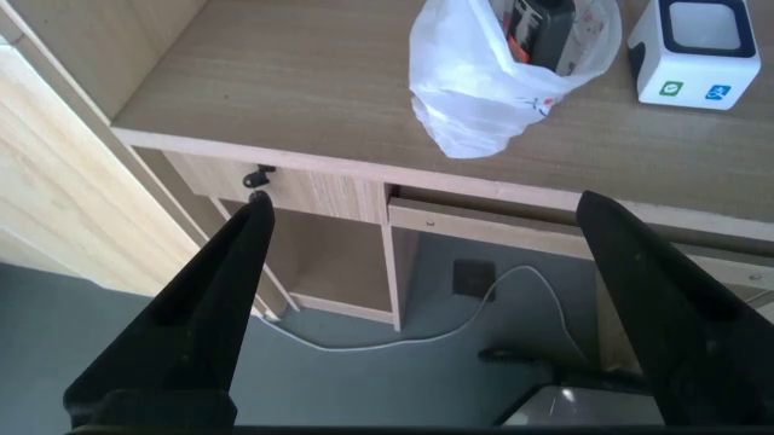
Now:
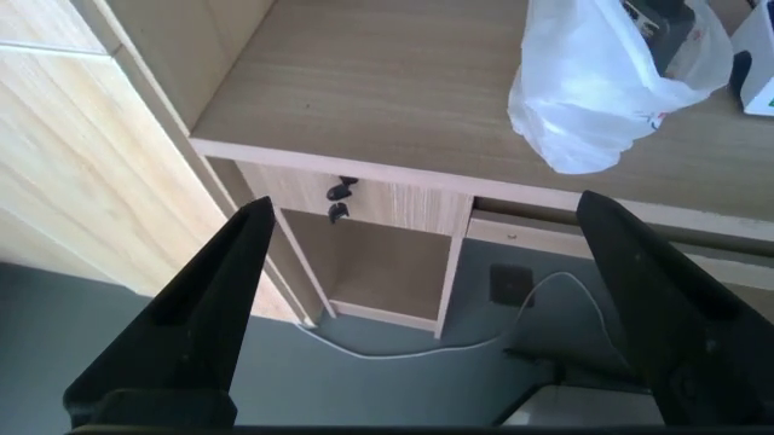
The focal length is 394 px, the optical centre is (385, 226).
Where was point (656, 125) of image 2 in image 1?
[544, 111]
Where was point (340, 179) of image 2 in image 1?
[258, 167]
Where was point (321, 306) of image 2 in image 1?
[284, 299]
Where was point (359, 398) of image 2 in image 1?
[319, 389]
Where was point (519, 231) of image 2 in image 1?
[436, 218]
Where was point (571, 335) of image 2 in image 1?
[530, 327]
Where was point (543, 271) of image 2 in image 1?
[505, 265]
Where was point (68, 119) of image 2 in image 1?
out of view
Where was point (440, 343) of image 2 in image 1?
[401, 336]
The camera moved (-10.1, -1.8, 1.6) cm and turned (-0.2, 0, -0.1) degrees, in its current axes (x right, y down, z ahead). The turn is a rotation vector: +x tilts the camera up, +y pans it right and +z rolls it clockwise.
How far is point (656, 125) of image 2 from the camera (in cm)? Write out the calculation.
Same point in image 1: (544, 111)
Lens distortion: small
With the camera's turn undone = (544, 111) rotated by (0.2, 0, 0.1) degrees = (544, 110)
Disparity in x = 544 - 656 = -112 px
Pixels from centre = 544 - 385 = 159 px
Depth = (focal length × move right - pixels from centre × move ahead) / disparity = (394 × (-10.1) - 159 × 1.6) / (-112) = (-3979.4 - 254.4) / (-112) = -4233.8 / (-112) = 37.8 cm
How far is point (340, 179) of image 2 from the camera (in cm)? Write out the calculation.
Same point in image 1: (258, 167)
Lens distortion: small
With the camera's turn undone = (258, 167) rotated by (0.2, 0, 0.1) degrees = (258, 165)
Disparity in x = 258 - 340 = -82 px
Pixels from centre = 258 - 385 = -127 px
Depth = (focal length × move right - pixels from centre × move ahead) / disparity = (394 × (-10.1) - (-127) × 1.6) / (-82) = (-3979.4 - (-203.2)) / (-82) = -3776.2 / (-82) = 46.1 cm
